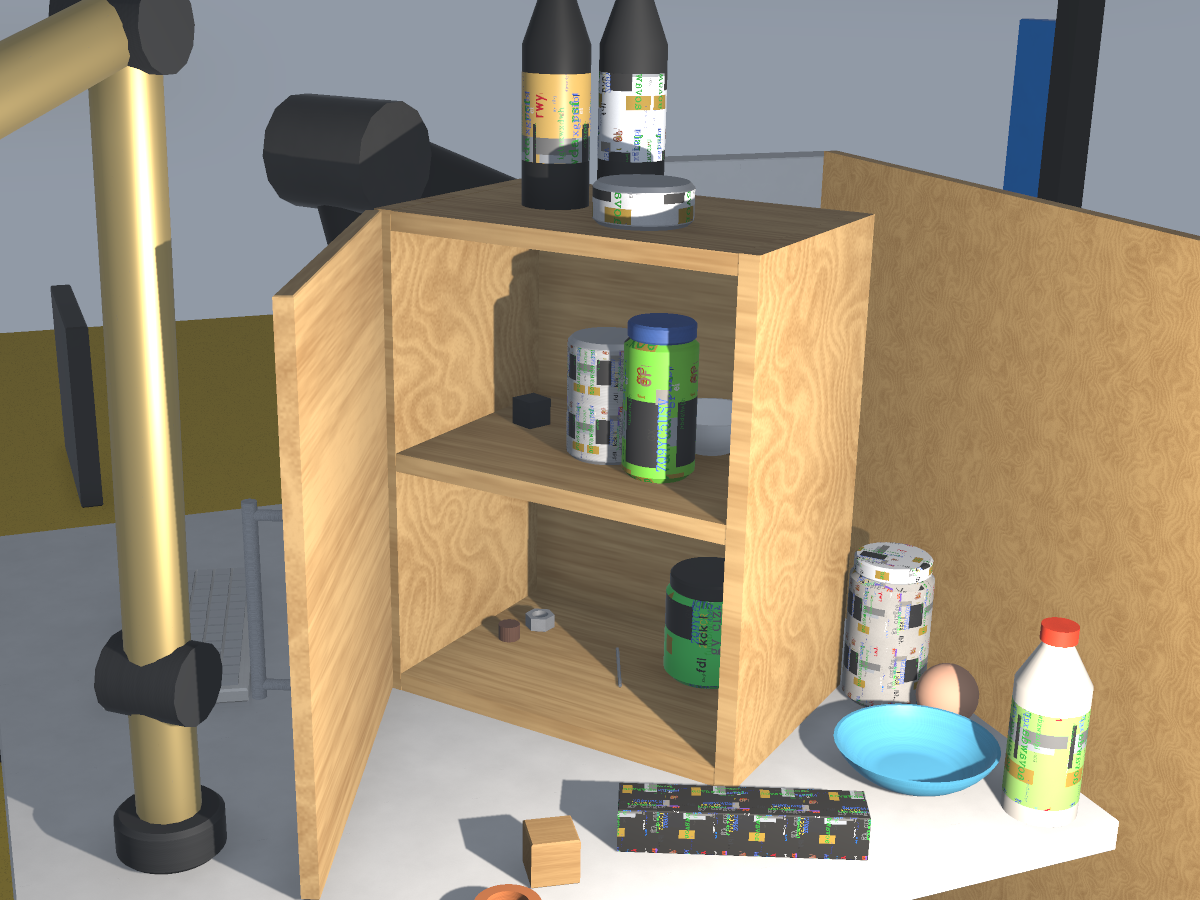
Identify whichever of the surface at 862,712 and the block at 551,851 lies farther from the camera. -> The surface at 862,712 is the more distant one.
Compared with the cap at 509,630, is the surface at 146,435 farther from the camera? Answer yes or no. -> No.
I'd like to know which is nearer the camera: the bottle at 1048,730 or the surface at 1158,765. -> The bottle at 1048,730 is closest.
